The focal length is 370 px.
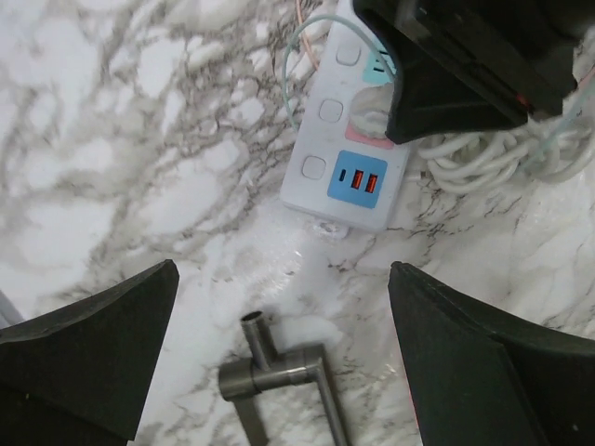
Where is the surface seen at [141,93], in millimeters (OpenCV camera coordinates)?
(-143, -121, 327)

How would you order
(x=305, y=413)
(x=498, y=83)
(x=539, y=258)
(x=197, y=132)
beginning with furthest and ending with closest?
(x=197, y=132) > (x=305, y=413) > (x=539, y=258) > (x=498, y=83)

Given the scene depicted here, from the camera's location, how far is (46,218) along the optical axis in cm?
34.4

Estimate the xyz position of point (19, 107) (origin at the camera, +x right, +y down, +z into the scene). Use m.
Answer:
(-0.273, -0.117, 0.351)

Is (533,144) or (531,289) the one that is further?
(531,289)

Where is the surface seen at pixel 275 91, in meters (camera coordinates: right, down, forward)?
(-0.020, -0.114, 0.304)

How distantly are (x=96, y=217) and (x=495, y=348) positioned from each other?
349 millimetres

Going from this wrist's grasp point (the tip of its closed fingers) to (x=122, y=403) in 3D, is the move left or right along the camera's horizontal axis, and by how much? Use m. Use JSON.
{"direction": "left", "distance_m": 0.045}

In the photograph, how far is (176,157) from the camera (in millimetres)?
320

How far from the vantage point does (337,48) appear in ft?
0.852

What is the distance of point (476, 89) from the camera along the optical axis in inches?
5.78

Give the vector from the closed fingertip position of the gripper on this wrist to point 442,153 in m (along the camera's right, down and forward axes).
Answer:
(0.094, -0.064, 0.073)

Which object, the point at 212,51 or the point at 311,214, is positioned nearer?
the point at 311,214

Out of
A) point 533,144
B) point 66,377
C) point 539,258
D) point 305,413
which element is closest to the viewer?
point 66,377

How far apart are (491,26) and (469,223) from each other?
18.7 cm

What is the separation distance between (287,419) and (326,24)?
32.6 centimetres

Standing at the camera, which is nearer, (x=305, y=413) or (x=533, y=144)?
(x=533, y=144)

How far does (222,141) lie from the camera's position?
0.312 m

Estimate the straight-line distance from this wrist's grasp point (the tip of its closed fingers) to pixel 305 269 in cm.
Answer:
14.9

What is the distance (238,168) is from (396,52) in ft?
0.617

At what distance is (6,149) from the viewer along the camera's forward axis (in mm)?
353

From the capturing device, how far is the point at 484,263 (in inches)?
10.71

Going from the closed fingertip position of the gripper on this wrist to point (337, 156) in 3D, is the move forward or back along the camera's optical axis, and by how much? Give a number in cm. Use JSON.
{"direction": "forward", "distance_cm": 10.2}

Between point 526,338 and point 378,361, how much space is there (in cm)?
22.8

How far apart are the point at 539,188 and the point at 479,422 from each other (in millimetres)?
243

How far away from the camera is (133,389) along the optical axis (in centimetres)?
11.0

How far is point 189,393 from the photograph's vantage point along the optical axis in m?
0.315
